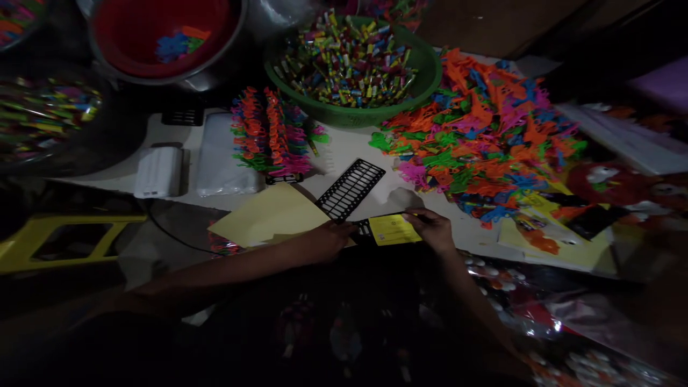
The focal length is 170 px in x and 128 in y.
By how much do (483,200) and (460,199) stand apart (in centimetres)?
5.4

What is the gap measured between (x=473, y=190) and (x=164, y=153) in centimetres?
66.9

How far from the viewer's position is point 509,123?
403mm

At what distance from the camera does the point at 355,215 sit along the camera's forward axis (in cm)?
38.4

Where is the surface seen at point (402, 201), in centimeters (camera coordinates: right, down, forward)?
(15.9, 2.3, 40.6)

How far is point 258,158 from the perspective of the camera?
293 mm

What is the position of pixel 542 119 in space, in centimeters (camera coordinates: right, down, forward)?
(53.6, -25.5, 44.1)

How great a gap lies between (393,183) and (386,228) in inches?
5.67

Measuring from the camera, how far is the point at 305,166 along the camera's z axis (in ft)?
1.036

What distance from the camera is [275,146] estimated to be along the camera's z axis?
0.279 meters

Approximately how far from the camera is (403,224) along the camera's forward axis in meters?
0.355

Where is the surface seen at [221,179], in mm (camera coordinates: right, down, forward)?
(-248, -41, 368)

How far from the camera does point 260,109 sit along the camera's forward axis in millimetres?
325

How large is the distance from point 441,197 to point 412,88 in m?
0.362

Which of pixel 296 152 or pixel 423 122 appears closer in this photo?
pixel 296 152

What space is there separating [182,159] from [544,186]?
0.866m

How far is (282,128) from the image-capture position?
0.295 meters

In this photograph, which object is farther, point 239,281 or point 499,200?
point 499,200

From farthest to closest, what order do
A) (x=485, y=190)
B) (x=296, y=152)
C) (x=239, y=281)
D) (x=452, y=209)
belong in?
1. (x=452, y=209)
2. (x=485, y=190)
3. (x=296, y=152)
4. (x=239, y=281)

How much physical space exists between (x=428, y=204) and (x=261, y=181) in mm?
397

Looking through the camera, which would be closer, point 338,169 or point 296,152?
point 296,152

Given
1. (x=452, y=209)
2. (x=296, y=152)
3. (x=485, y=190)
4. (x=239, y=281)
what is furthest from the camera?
(x=452, y=209)

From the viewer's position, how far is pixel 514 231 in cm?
39.3
